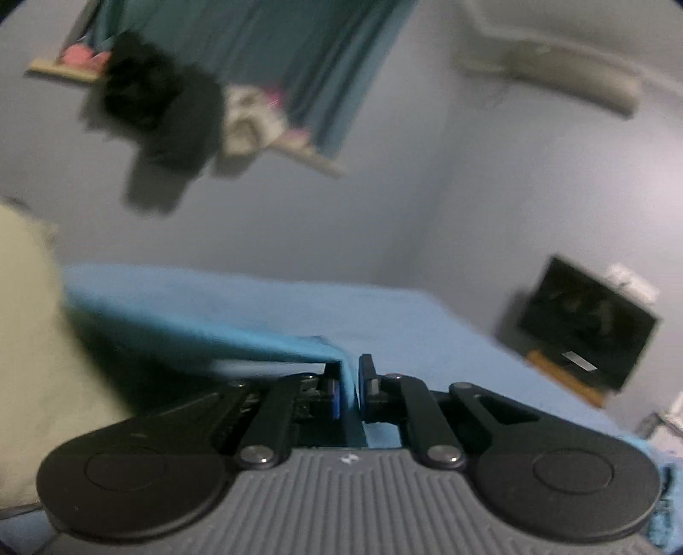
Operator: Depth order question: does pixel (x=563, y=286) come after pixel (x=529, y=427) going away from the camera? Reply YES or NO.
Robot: YES
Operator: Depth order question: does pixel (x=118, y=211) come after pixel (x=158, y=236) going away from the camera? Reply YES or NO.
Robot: NO
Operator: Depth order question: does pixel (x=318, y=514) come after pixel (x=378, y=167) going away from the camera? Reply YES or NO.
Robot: NO
